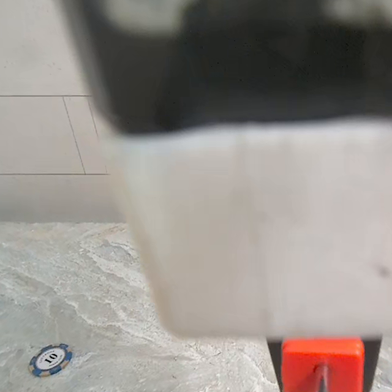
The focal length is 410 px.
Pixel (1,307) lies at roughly 58.3 cm from the camera.
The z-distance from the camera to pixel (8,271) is 64.8 cm.
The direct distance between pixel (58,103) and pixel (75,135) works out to 5.0 cm.
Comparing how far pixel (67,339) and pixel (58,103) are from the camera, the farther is pixel (58,103).
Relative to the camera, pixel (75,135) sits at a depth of 75.1 cm.
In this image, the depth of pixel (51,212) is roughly 83.2 cm.
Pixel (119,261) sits 62.7 cm from the camera.
